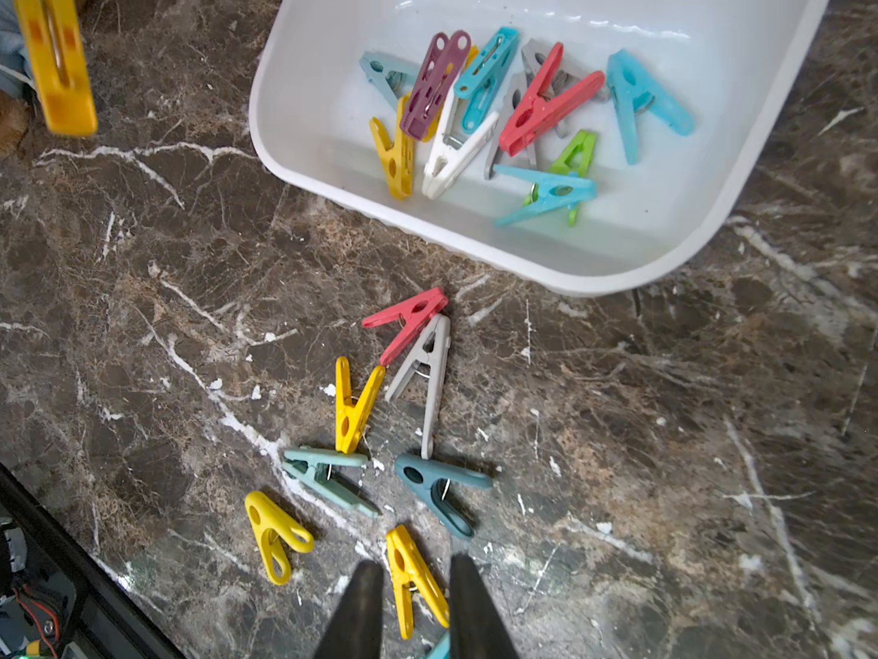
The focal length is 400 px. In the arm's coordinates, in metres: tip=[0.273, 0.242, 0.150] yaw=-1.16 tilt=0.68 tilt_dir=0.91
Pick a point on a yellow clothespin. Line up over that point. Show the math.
Yellow clothespin: pixel (271, 522)
Going straight down, the gripper lands at: (503, 480)
Error right in the picture ≈ -0.147 m
Error up in the picture ≈ -0.033 m
Picture right, in the arm's axes = (cos(yaw), sin(yaw)) = (cos(-1.16), sin(-1.16)) = (0.399, -0.917)
Picture up, in the arm's axes = (-sin(yaw), cos(yaw)) = (0.917, 0.399)
Move = error right × picture right + error up × picture up = -0.147 × (0.399, -0.917) + (-0.033) × (0.917, 0.399) = (-0.089, 0.122) m
Target = tip + move = (0.273, 0.242) + (-0.089, 0.122) = (0.184, 0.364) m
Distance to move = √((-0.089)² + 0.122²) = 0.151 m
Lined up before the move (within 0.02 m)? 0.151 ≥ 0.02, so no
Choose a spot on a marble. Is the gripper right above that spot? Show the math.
Marble: pixel (721, 431)
Going straight down, the gripper lands at: (503, 480)
Error right in the picture ≈ 0.104 m
Error up in the picture ≈ 0.029 m
Picture right, in the arm's axes = (cos(yaw), sin(yaw)) = (cos(-1.16), sin(-1.16)) = (0.399, -0.917)
Picture up, in the arm's axes = (-sin(yaw), cos(yaw)) = (0.917, 0.399)
Move = error right × picture right + error up × picture up = 0.104 × (0.399, -0.917) + 0.029 × (0.917, 0.399) = (0.068, -0.084) m
Target = tip + move = (0.273, 0.242) + (0.068, -0.084) = (0.341, 0.158) m
Distance to move = √(0.068² + (-0.084)²) = 0.108 m
Lined up (within 0.02 m)? 0.108 ≥ 0.02, so no
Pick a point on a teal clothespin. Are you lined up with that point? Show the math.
Teal clothespin: pixel (306, 465)
Going straight down, the gripper lands at: (503, 480)
Error right in the picture ≈ -0.129 m
Error up in the picture ≈ 0.000 m
Picture right, in the arm's axes = (cos(yaw), sin(yaw)) = (cos(-1.16), sin(-1.16)) = (0.399, -0.917)
Picture up, in the arm's axes = (-sin(yaw), cos(yaw)) = (0.917, 0.399)
Move = error right × picture right + error up × picture up = -0.129 × (0.399, -0.917) + 0.000 × (0.917, 0.399) = (-0.051, 0.118) m
Target = tip + move = (0.273, 0.242) + (-0.051, 0.118) = (0.222, 0.360) m
Distance to move = √((-0.051)² + 0.118²) = 0.129 m
Lined up (within 0.02 m)? 0.129 ≥ 0.02, so no
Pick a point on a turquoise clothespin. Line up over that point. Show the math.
Turquoise clothespin: pixel (638, 92)
Going straight down, the gripper lands at: (503, 480)
Error right in the picture ≈ 0.075 m
Error up in the picture ≈ 0.189 m
Picture right, in the arm's axes = (cos(yaw), sin(yaw)) = (cos(-1.16), sin(-1.16)) = (0.399, -0.917)
Picture up, in the arm's axes = (-sin(yaw), cos(yaw)) = (0.917, 0.399)
Move = error right × picture right + error up × picture up = 0.075 × (0.399, -0.917) + 0.189 × (0.917, 0.399) = (0.203, 0.007) m
Target = tip + move = (0.273, 0.242) + (0.203, 0.007) = (0.476, 0.249) m
Distance to move = √(0.203² + 0.007²) = 0.203 m
Lined up before the move (within 0.02 m)? 0.203 ≥ 0.02, so no
